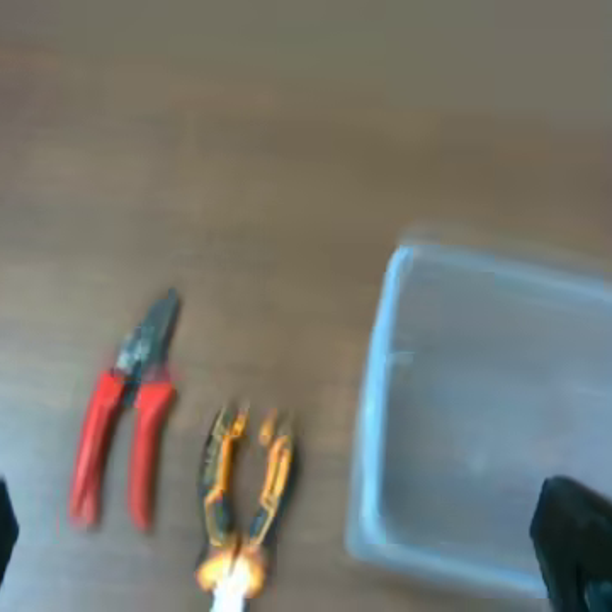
If this image is rotated 90 degrees counterclockwise, would the pliers at <135, 381> end up above or below the gripper? -> below
Relative to the container at <546, 373>, is the camera's pointing error a rightward one? -> no
